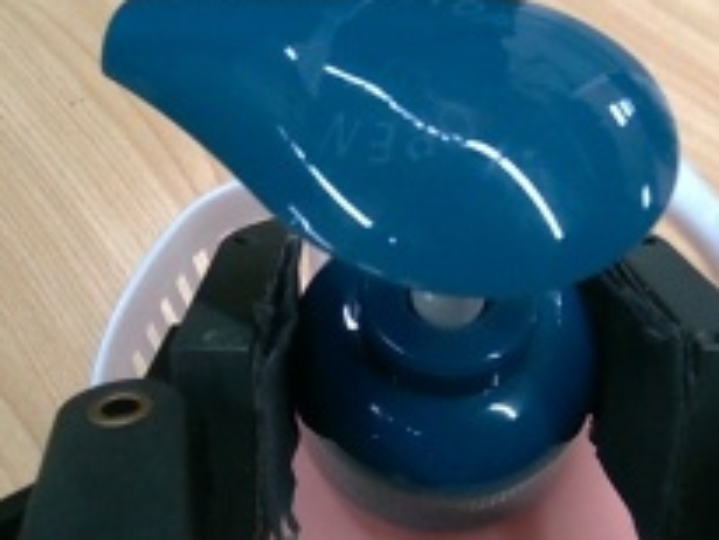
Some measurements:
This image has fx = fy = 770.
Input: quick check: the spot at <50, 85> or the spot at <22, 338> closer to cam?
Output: spot at <22, 338>
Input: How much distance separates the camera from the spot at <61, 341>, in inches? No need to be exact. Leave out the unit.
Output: 10
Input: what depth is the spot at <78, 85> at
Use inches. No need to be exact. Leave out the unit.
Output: 13
